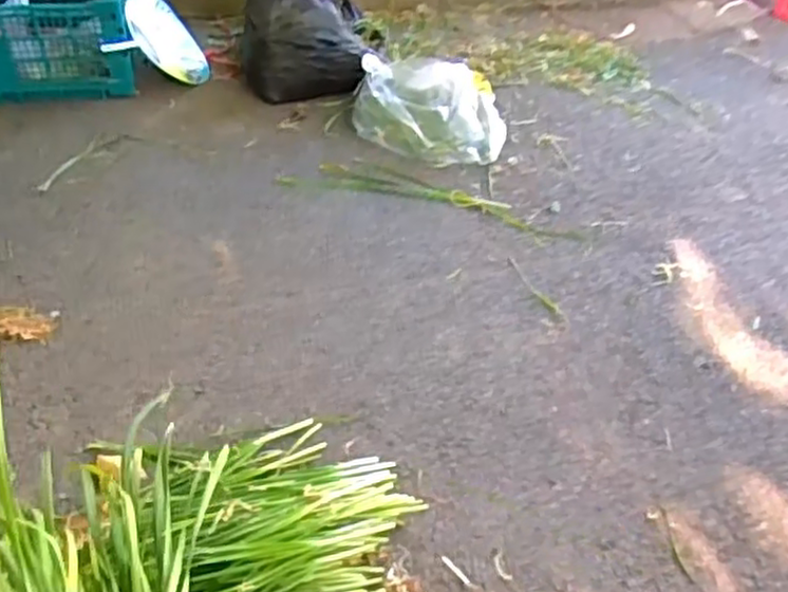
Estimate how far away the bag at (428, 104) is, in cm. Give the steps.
Edges: (351, 120), (504, 121)
True size ≈ 31.3 cm
Apparent size = √((504 - 351)² + (121 - 120)²) = 153 px
Focal length ≈ 750 px
Distance from the camera = focal length × true size / apparent size = 750 × 31.3 / 153 = 153.4 cm
